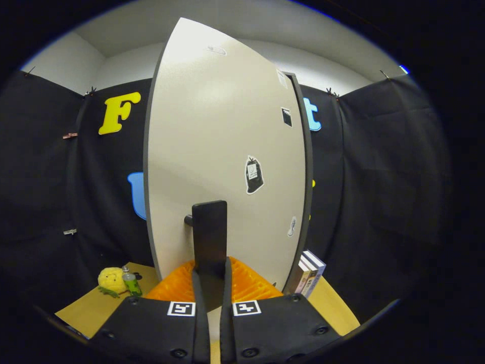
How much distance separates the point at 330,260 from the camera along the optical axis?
934mm

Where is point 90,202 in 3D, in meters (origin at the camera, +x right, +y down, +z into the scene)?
(-0.916, 0.135, 0.684)

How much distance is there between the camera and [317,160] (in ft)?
3.012

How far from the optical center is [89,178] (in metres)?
0.678

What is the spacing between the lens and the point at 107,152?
28.01 inches

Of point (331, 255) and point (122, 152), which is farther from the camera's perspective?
point (331, 255)

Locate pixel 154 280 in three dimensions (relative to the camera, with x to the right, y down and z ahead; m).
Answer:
(-0.432, 0.590, 0.629)

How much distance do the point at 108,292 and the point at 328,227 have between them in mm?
1295

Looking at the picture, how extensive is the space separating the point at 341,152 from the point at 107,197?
1483 mm

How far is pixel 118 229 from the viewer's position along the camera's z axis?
72.5 cm

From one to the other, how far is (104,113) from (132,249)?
40.11 inches

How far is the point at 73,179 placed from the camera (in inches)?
24.90

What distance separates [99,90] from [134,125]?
57.1cm

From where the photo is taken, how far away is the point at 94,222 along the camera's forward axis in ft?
2.269

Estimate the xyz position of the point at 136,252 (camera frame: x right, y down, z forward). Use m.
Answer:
(-0.609, 0.479, 0.749)

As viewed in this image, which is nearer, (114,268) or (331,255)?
(114,268)

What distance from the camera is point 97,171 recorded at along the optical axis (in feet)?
2.287

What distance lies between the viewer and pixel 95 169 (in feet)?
2.273

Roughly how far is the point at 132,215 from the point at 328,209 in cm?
116.0

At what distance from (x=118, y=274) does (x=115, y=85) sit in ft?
4.355
